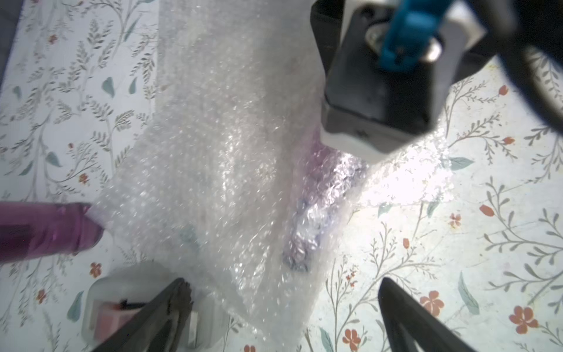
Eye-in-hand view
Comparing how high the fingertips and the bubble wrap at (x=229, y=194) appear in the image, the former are lower.
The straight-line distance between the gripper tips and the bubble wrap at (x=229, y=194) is 13 centimetres.
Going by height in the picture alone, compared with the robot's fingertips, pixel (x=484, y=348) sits lower.
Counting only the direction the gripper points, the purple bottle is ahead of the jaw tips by 9 centimetres.
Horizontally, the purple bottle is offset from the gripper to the left.
